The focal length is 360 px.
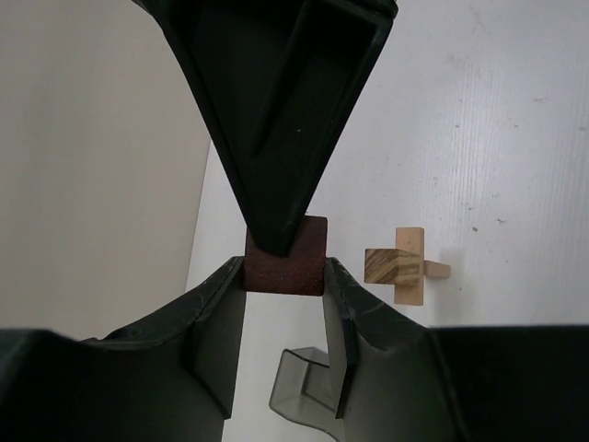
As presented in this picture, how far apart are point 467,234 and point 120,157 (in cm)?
50.3

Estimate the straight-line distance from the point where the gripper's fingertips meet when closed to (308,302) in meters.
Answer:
0.384

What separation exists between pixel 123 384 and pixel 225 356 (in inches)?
2.23

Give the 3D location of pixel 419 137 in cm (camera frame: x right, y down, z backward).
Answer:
(15.7, -11.4, -46.3)

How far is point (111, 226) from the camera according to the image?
55.1cm

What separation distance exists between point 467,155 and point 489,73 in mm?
102

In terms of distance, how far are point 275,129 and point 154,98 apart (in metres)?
0.558

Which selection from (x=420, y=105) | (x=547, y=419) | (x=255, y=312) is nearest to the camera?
(x=547, y=419)

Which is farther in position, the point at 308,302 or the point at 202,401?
the point at 308,302

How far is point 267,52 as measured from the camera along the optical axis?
0.113 metres

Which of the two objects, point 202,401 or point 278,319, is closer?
point 202,401

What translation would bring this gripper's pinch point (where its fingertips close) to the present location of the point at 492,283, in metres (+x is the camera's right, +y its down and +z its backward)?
(0.220, 0.046, -0.241)

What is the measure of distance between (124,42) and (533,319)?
0.655m

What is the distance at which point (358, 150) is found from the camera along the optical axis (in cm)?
51.1

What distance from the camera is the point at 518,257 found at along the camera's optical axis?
1.246ft

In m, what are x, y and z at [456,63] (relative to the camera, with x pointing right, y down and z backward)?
(0.200, -0.204, -0.449)

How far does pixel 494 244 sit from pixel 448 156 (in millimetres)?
119

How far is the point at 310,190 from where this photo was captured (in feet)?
0.403

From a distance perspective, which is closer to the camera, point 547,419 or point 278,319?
point 547,419

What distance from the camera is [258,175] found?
0.121 metres

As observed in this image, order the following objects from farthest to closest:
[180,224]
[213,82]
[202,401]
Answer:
[180,224], [213,82], [202,401]

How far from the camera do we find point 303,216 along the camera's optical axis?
0.415 ft

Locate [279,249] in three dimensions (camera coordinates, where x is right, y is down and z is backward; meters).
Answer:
(-0.006, 0.008, -0.128)

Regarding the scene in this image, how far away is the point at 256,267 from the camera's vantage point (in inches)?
5.12

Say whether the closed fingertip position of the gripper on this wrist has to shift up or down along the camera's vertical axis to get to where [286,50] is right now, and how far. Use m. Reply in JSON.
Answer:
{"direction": "up", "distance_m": 0.068}

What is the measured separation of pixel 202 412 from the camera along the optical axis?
3.25 inches

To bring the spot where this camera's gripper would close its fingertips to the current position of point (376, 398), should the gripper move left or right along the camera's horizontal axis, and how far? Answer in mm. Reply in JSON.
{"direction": "right", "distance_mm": 19}
